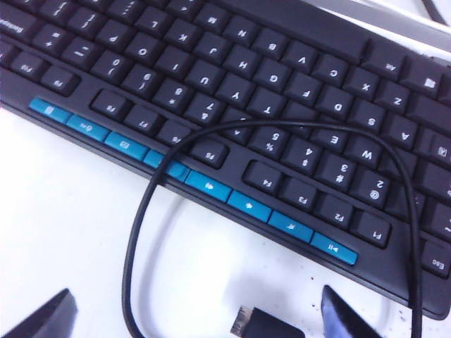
how far do the fingers have to go forward to get to the keyboard at (211, 77)
Answer in cm.
Answer:
Around 11.4 cm forward.
According to the camera on the gripper, do we move up or down to point at the keyboard at (211, 77)?
Answer:
It's up.
